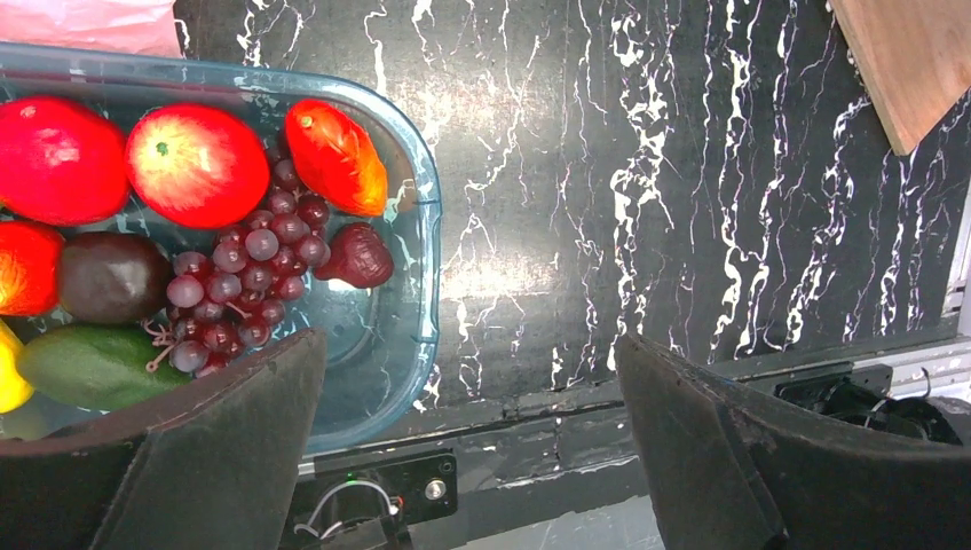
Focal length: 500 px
Q1. To push the larger red fruit @ (197, 159) off the nearer of the photo's left and right edges, which side of it do I poke, left or right?
A1. Right

Q2. Compared with the left side of the image, does the right side show less or more of the plastic bag @ (112, 25)?
A2. Less

